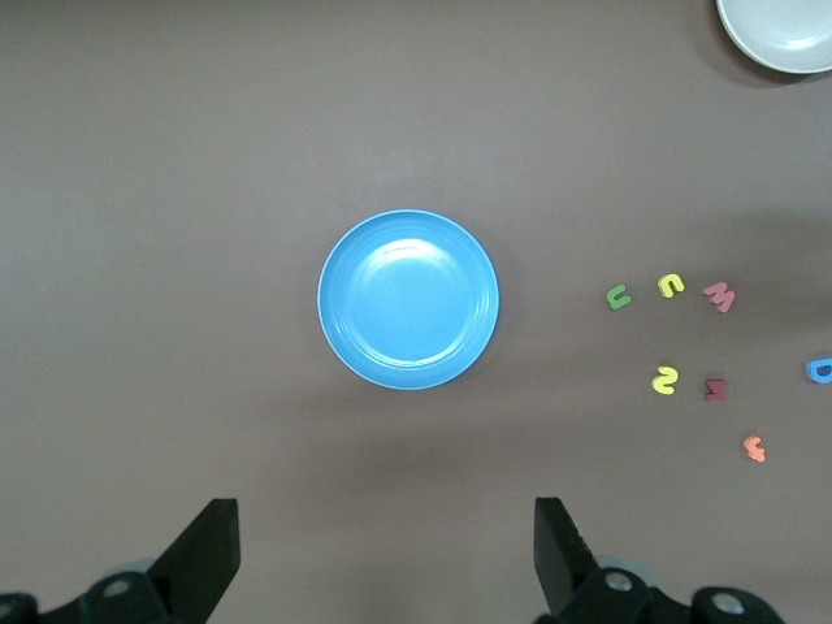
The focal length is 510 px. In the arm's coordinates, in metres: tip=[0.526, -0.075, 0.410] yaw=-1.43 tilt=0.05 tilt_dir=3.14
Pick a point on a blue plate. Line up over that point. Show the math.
Blue plate: at (408, 295)
Where the gripper would land: (413, 322)
Offset right in the image ≈ -0.005 m
Offset up in the image ≈ 0.031 m
Image right, in the arm's axes = (cos(yaw), sin(yaw)) = (cos(-1.43), sin(-1.43)) = (0.140, -0.990)
Image up, in the arm's axes = (-sin(yaw), cos(yaw)) = (0.990, 0.140)
Move = offset right · image right + offset up · image up = -0.005 · (0.140, -0.990) + 0.031 · (0.990, 0.140) = (0.030, 0.009) m
Goal = tip + move = (0.526, -0.075) + (0.030, 0.009) = (0.556, -0.066) m
Length of the move = √(0.030² + 0.009²) = 0.031 m
Already lined up (within 0.02 m)? 0.031 ≥ 0.02, so no
